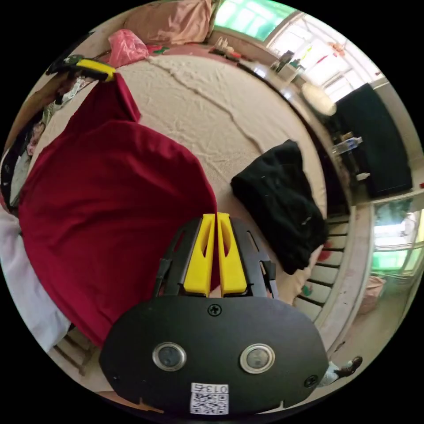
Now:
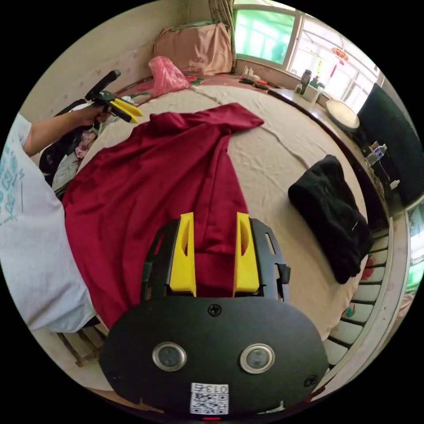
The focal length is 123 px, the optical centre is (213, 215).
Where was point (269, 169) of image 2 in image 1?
[213, 155]
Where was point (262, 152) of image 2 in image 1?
[208, 134]
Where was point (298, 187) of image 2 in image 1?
[241, 180]
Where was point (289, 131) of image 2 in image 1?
[249, 110]
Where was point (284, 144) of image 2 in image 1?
[238, 124]
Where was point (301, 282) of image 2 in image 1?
hidden
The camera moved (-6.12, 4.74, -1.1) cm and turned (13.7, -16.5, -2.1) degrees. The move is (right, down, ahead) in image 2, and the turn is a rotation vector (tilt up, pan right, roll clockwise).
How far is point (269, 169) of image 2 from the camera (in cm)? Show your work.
Match in image 1: (213, 155)
Lens distortion: too large to triangulate
Depth: about 28.3 cm
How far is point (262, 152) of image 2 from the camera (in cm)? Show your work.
Match in image 1: (208, 134)
Lens distortion: too large to triangulate
Depth: about 30.0 cm
